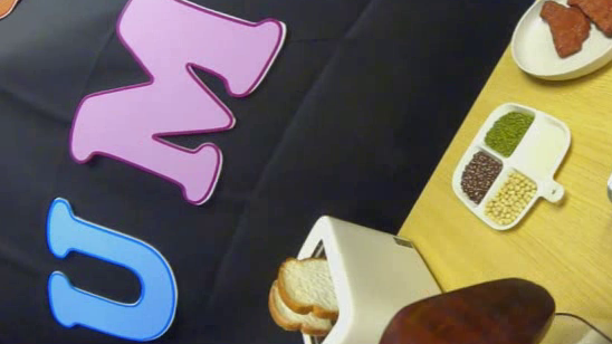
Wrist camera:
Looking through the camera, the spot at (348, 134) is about 24.8 inches away.
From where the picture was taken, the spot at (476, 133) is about 19.5 inches away.
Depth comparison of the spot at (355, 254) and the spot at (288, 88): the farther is the spot at (288, 88).
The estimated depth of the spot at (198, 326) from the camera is 26.5 inches.
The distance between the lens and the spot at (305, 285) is 15.5 inches.
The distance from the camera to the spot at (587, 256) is 9.8 inches.
